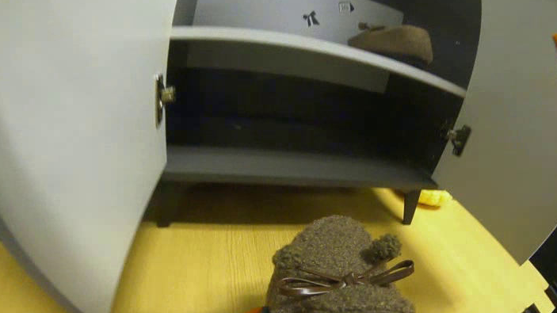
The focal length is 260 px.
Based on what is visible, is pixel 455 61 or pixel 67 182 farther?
pixel 455 61

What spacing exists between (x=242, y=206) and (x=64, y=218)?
1.165 ft

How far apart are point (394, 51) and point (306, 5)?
271 millimetres

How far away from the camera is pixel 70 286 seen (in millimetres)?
79

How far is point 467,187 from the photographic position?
33.2 centimetres

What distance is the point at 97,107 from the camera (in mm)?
121

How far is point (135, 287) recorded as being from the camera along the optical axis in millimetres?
238

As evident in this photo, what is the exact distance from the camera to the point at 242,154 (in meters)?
0.372

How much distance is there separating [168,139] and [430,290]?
0.511m

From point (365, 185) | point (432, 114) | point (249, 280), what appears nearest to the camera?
point (249, 280)

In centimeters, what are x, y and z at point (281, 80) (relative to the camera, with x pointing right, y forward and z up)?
(0.8, 56.0, 20.0)

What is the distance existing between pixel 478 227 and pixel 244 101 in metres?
0.697

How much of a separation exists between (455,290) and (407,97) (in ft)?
1.510

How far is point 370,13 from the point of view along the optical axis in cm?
50.8

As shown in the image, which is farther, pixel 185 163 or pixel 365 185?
pixel 365 185

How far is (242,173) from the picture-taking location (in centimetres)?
32.3

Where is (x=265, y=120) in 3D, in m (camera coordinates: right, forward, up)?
(-0.028, 0.556, 0.092)

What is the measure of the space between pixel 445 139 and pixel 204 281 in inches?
18.62

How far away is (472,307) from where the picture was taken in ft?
0.842

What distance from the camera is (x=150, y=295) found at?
23.3 centimetres

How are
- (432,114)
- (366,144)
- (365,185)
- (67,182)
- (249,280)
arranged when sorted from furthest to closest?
(366,144)
(432,114)
(365,185)
(249,280)
(67,182)

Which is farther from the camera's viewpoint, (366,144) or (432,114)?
(366,144)

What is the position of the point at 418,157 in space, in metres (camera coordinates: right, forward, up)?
(0.286, 0.464, 0.007)
